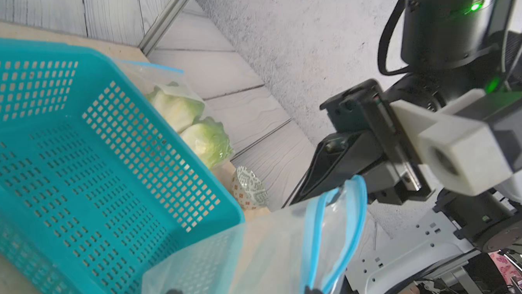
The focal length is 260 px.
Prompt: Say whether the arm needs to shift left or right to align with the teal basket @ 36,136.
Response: left

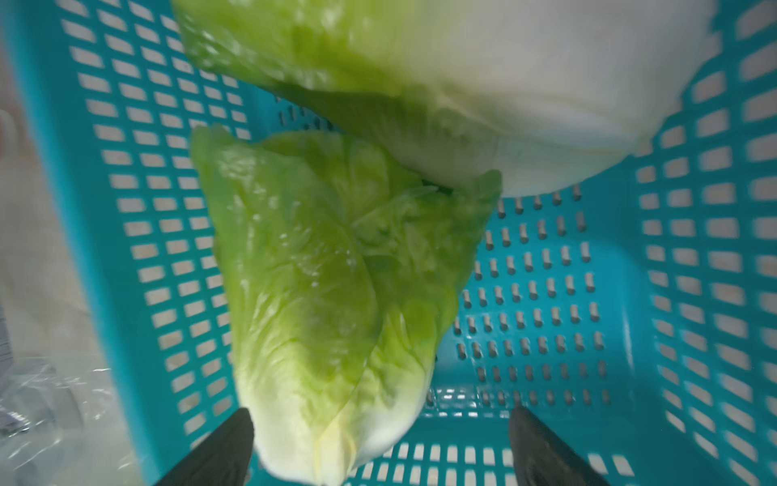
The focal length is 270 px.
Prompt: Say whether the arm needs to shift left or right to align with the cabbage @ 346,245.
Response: left

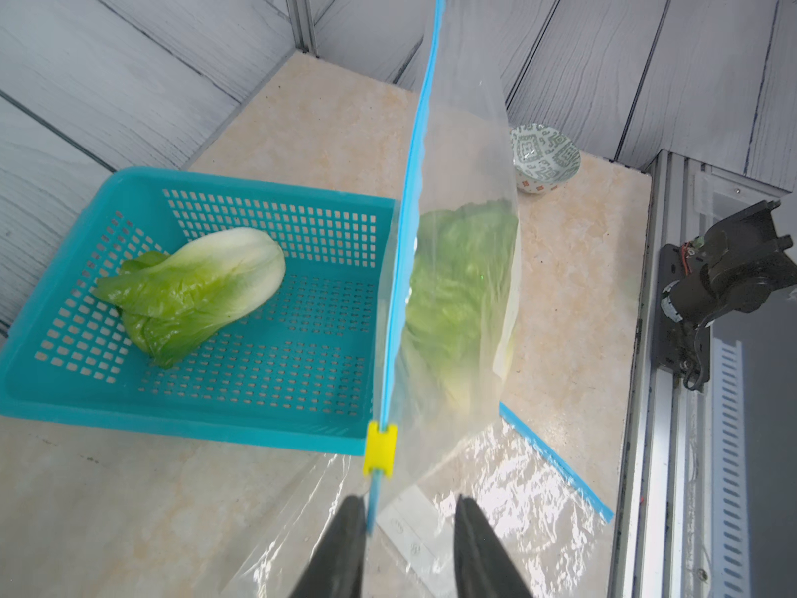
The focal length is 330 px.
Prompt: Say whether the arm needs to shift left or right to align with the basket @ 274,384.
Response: left

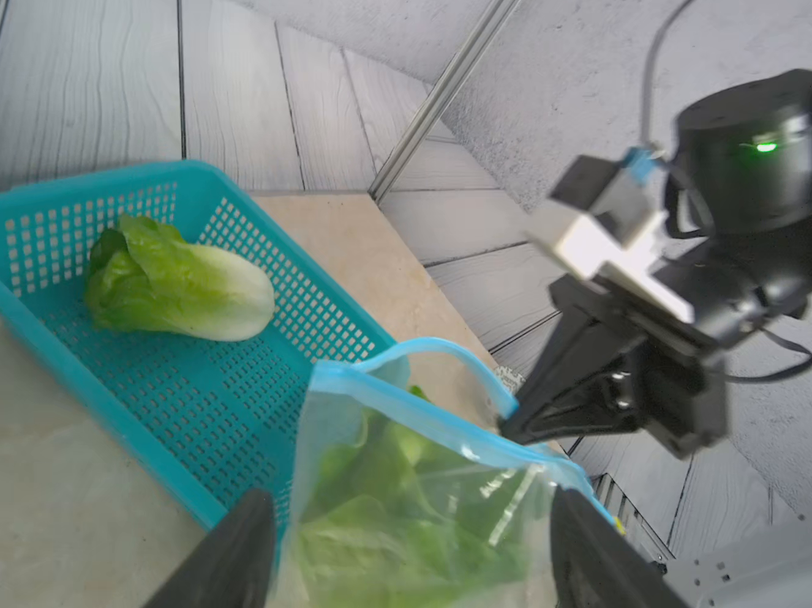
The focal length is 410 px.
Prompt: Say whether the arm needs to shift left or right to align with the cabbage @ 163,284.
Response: left

